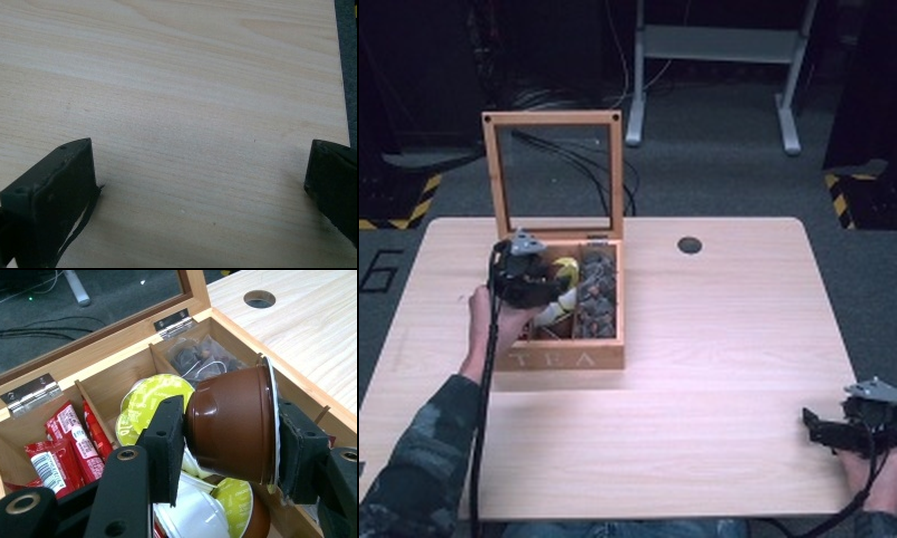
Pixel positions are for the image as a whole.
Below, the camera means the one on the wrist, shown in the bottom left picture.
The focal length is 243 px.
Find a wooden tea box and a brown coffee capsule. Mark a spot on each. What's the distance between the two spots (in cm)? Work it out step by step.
Wooden tea box: pixel (3, 437), depth ~ 18.6 cm
Brown coffee capsule: pixel (231, 422), depth ~ 8.4 cm
Difference across the image ~ 16.7 cm
Depth difference = 18.6 - 8.4 = 10.2 cm
Straight-line distance = sqrt(difference across the image**2 + depth difference**2) = sqrt(16.7**2 + 10.2**2) = 19.6 cm
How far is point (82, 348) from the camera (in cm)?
20.3
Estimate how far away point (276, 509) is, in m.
0.165
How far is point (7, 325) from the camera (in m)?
1.396
